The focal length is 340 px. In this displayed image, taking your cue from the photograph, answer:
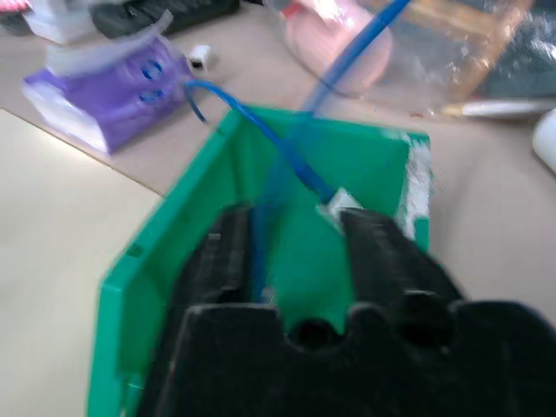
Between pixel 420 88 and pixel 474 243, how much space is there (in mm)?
146

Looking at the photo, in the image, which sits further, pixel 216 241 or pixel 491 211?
pixel 491 211

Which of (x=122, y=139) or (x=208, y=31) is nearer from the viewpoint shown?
(x=122, y=139)

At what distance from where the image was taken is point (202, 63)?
0.40 meters

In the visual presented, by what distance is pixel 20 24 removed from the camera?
46.6 cm

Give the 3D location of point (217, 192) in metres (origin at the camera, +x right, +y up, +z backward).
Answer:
(-0.031, 0.008, -0.195)

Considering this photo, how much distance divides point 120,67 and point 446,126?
29.6 centimetres

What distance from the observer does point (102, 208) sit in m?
0.27

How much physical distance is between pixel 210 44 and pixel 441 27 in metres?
0.31

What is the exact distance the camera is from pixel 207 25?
1.677 ft

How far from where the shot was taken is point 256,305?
0.06 metres

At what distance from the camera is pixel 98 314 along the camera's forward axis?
133 millimetres

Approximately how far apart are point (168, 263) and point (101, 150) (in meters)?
0.19

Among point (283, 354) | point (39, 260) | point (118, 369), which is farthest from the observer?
point (39, 260)

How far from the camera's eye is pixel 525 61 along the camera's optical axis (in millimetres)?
248

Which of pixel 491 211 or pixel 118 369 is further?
pixel 491 211

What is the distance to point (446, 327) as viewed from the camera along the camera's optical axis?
6.3 centimetres

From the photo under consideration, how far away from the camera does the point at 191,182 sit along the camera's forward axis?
0.17 meters

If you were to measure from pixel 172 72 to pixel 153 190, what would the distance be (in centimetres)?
12.8

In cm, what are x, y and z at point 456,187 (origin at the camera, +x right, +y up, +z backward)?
(14.1, 1.5, -26.1)

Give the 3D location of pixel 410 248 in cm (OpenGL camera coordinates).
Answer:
(3.2, -1.0, -7.9)

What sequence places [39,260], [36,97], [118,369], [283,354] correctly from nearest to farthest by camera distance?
[283,354]
[118,369]
[39,260]
[36,97]

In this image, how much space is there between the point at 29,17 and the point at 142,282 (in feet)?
1.58
